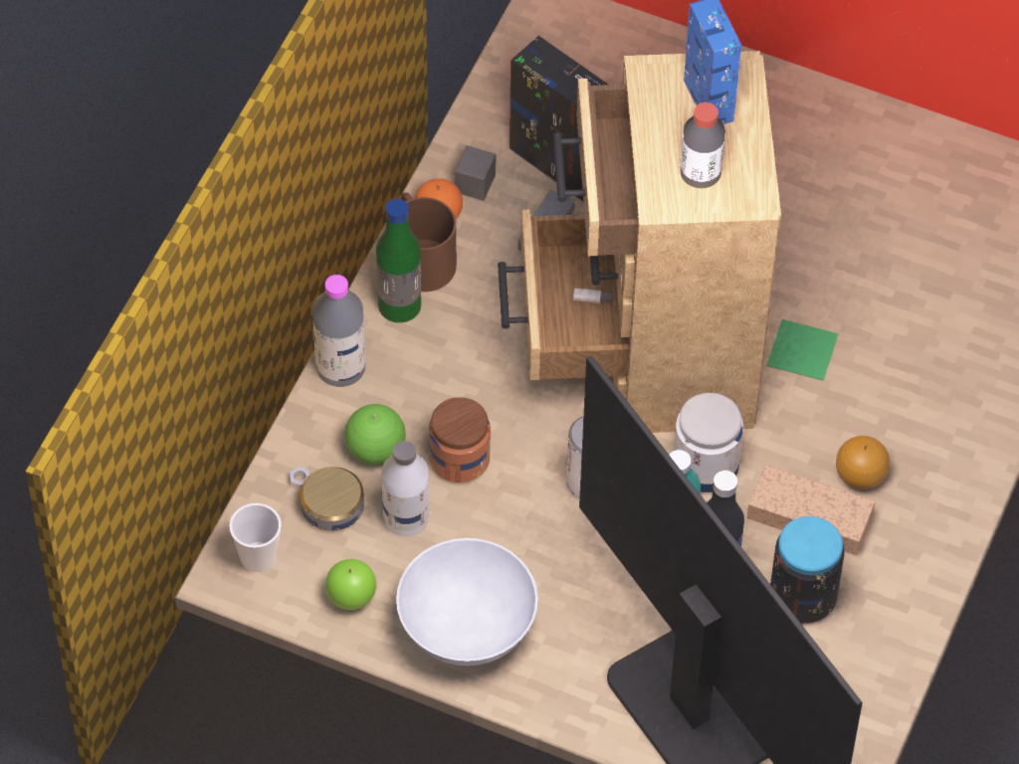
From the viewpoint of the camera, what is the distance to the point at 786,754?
180.94 inches

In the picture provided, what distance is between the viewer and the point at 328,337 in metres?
4.984

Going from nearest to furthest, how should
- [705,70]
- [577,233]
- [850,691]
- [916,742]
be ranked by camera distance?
[850,691], [705,70], [577,233], [916,742]

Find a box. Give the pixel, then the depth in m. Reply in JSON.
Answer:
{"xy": [809, 499], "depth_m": 4.946}

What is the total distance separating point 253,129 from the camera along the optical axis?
5096 millimetres

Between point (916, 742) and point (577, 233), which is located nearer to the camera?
point (577, 233)

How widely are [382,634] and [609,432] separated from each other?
1.542 ft

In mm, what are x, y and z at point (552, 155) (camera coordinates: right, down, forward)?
(61, -319, 5230)

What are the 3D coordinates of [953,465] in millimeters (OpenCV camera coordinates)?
(602, 113, 5022)

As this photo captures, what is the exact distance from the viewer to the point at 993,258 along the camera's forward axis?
521.1 centimetres

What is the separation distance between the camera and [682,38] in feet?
17.787

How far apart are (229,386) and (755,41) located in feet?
3.009

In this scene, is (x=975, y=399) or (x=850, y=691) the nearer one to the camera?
(x=850, y=691)

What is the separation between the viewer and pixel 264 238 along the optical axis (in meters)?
5.321

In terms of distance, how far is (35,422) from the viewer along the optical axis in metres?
5.787

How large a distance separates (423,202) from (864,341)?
0.640 metres

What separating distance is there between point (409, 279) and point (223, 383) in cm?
45.0

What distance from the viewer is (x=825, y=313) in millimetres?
5156
